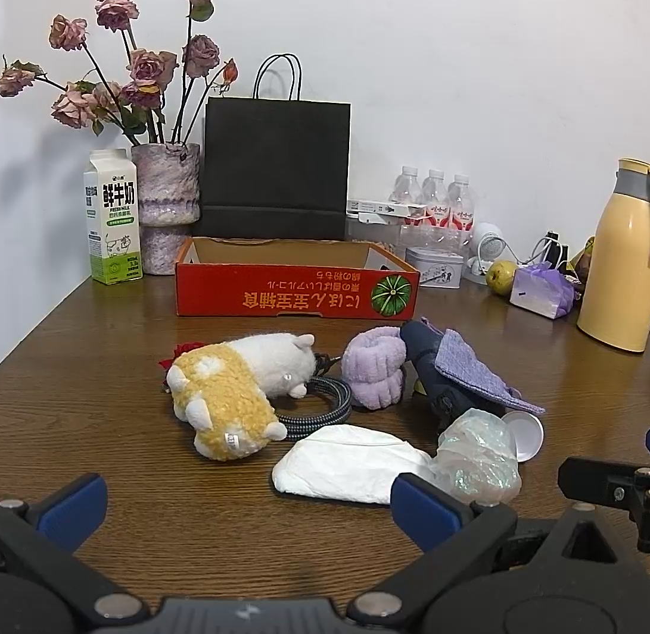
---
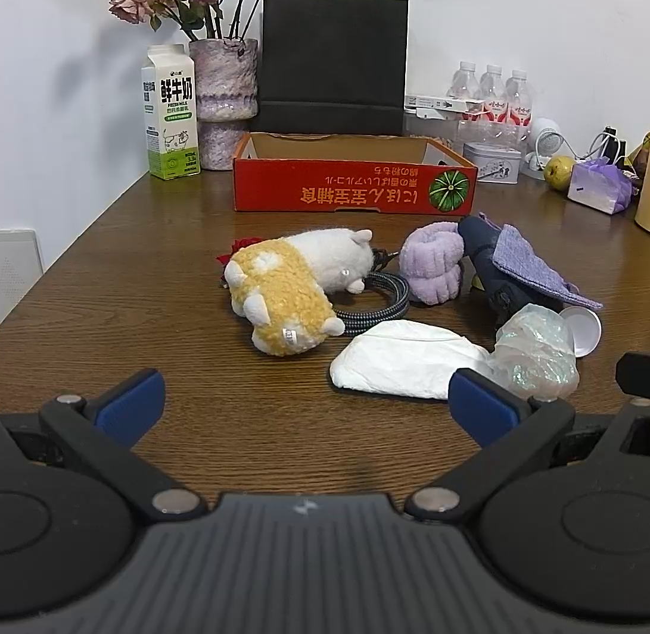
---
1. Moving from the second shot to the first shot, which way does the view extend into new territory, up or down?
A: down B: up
B
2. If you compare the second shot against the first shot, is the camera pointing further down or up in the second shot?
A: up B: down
B
